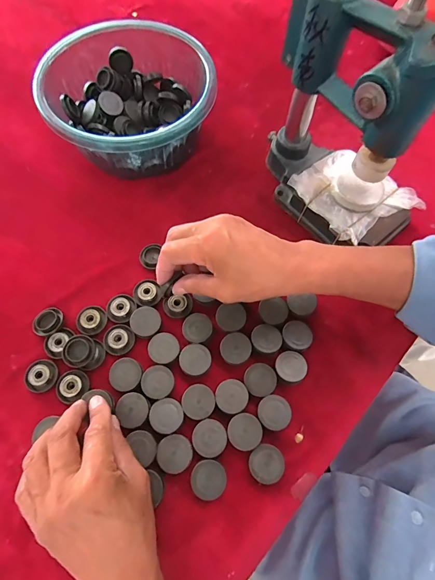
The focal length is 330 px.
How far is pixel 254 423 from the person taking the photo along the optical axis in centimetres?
31.7

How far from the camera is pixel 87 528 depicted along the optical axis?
23.3cm

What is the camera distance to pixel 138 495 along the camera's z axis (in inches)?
10.26

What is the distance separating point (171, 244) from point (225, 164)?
0.721ft

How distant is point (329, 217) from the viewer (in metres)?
0.39

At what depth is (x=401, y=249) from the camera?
30.6 cm

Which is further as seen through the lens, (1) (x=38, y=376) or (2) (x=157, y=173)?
(2) (x=157, y=173)

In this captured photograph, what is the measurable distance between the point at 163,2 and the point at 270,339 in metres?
0.63

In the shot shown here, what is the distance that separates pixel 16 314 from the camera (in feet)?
1.24

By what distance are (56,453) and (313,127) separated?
0.51m

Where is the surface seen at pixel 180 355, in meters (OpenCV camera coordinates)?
(-0.039, 0.069, 0.347)

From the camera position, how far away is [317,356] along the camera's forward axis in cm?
36.4

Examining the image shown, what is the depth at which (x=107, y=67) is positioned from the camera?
0.45m

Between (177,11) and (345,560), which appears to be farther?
(177,11)

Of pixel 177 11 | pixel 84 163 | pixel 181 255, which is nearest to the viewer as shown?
pixel 181 255

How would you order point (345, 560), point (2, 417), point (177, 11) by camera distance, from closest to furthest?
point (2, 417) < point (345, 560) < point (177, 11)

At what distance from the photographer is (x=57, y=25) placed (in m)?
0.57

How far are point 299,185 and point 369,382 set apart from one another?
23.9 centimetres

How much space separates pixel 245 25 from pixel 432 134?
0.36 metres

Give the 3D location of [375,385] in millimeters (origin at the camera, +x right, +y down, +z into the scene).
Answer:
(175, 106, 363)

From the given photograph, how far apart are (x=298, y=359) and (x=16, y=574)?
30.9 centimetres

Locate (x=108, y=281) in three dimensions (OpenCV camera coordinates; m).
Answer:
(-0.129, -0.010, 0.390)

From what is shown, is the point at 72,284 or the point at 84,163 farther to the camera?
the point at 84,163
